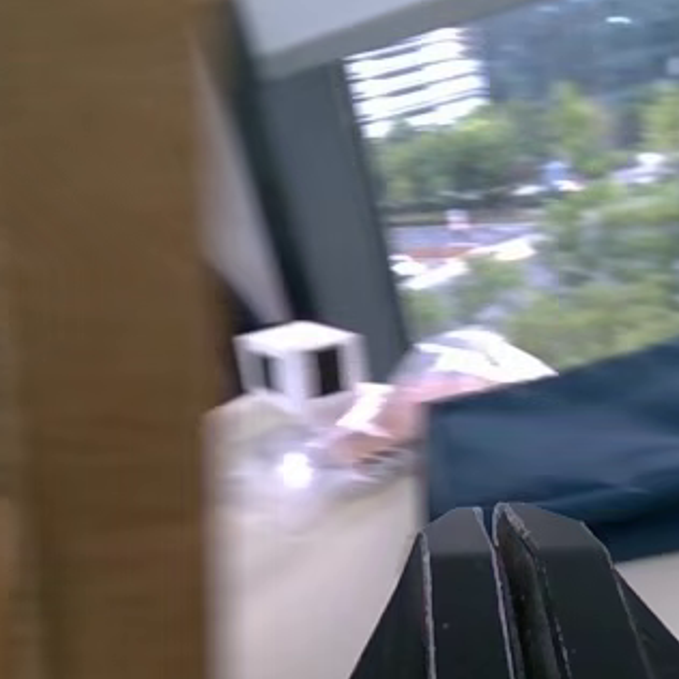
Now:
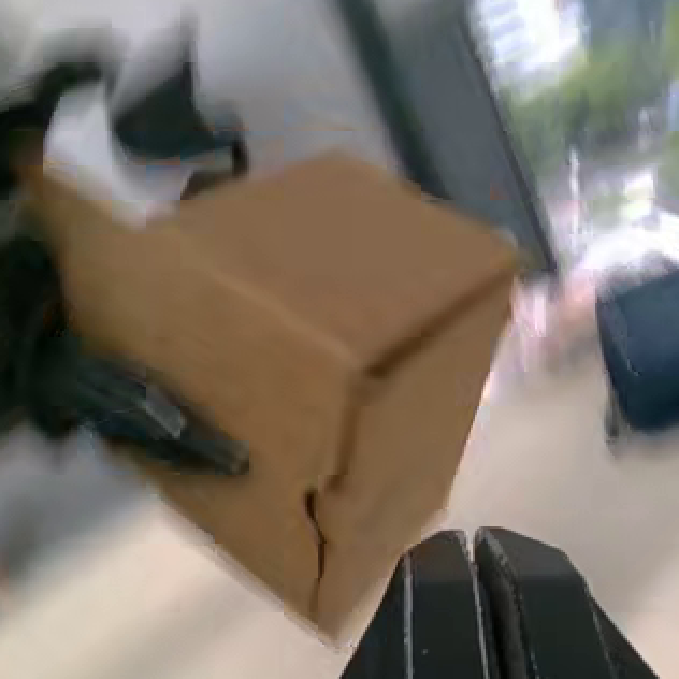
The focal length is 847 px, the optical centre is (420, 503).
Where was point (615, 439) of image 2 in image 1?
hidden
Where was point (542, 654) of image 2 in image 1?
on the gripper
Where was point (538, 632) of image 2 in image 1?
on the gripper
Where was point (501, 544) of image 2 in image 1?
on the gripper
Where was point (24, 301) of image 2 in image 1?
out of view
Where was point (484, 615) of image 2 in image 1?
on the gripper
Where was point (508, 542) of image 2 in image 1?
on the gripper
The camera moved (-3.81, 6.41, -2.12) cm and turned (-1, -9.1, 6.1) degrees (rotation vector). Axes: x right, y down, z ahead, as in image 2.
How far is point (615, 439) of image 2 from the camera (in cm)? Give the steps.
In image 1: hidden, so can't triangulate
Depth ≈ 48.2 cm
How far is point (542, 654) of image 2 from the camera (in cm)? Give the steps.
In image 1: it moves with the camera, so can't triangulate
Depth ≈ 6.9 cm
